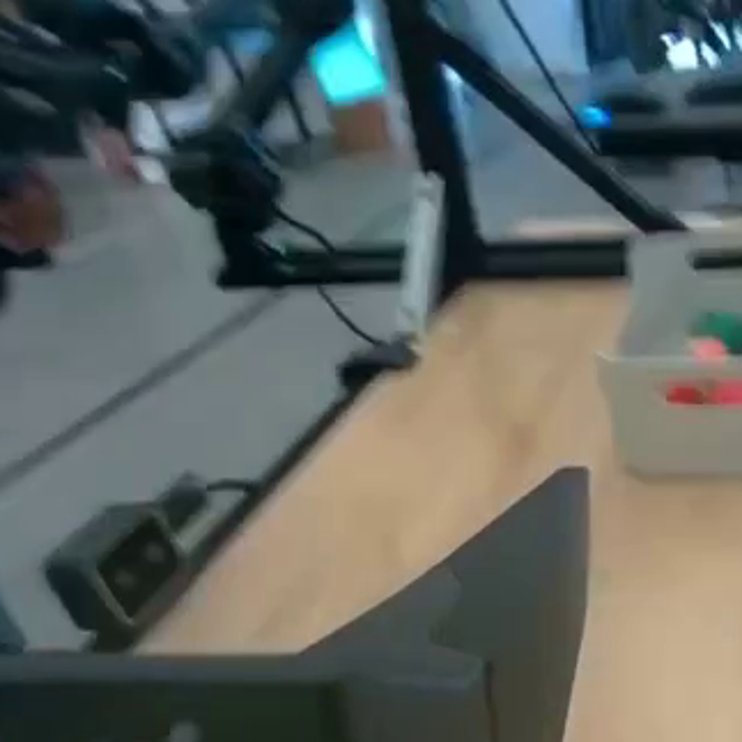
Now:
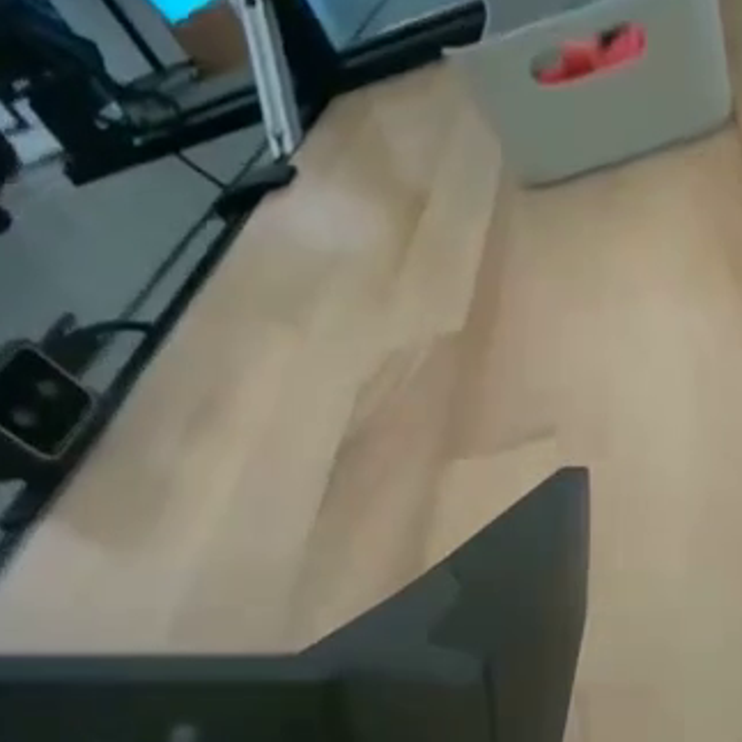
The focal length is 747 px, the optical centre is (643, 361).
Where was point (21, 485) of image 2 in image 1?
[93, 636]
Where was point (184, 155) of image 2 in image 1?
[327, 293]
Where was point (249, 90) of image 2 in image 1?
[397, 257]
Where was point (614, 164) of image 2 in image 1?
[711, 475]
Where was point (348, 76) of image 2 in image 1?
[487, 273]
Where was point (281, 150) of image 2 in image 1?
[410, 328]
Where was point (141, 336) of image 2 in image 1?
[242, 496]
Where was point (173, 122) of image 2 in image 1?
[324, 262]
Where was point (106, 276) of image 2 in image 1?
[223, 407]
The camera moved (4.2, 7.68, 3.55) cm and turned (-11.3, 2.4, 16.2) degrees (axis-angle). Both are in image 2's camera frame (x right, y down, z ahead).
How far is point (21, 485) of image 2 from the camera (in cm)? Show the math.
Same point in image 1: (93, 636)
Lens distortion: too large to triangulate
Estimated depth ≈ 33.0 cm
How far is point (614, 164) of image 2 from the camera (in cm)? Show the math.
Same point in image 1: (711, 475)
Lens distortion: small
With the camera's turn undone = (711, 475) rotated by (11.3, -2.4, -16.2) degrees = (688, 310)
Shift in y = 310 − 164 = 146 px
Pixels from centre = 310 − 361 = -51 px
Depth = (focal length × move down − pixels from centre × move ahead) ÷ shift = (747 × 7.68 − (-51) × 3.55) ÷ 146 = (5736.96 − (-181.05)) ÷ 146 = 5918.01 ÷ 146 = 40.5 cm
